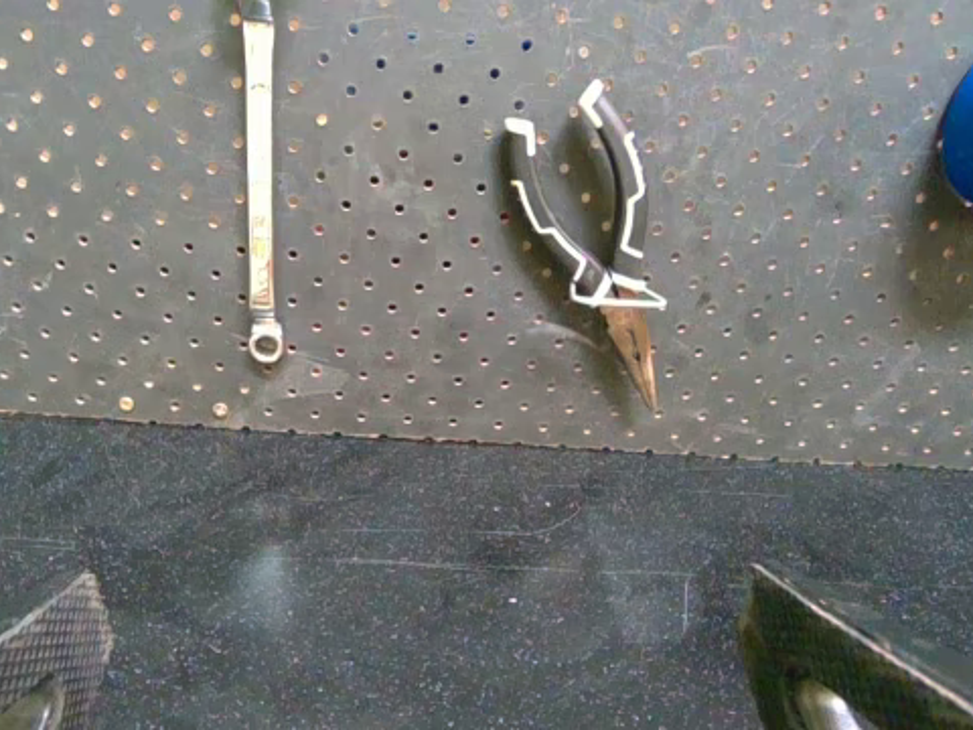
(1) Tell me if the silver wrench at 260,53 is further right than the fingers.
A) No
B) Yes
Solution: A
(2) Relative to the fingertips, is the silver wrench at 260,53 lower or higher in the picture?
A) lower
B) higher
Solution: B
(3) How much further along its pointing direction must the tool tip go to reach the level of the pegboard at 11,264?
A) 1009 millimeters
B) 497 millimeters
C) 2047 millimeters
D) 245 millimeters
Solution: D
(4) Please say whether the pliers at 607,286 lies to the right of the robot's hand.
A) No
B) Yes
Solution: B
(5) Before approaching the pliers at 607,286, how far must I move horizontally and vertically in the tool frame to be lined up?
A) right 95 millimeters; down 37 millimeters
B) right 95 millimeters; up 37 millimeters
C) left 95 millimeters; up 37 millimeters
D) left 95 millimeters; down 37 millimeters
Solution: A
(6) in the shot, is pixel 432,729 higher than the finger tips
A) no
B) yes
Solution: A
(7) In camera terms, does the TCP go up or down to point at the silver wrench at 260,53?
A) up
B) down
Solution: A
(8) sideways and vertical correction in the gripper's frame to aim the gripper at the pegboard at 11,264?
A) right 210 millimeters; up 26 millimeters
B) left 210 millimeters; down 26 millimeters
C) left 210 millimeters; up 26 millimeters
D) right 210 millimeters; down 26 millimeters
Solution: B
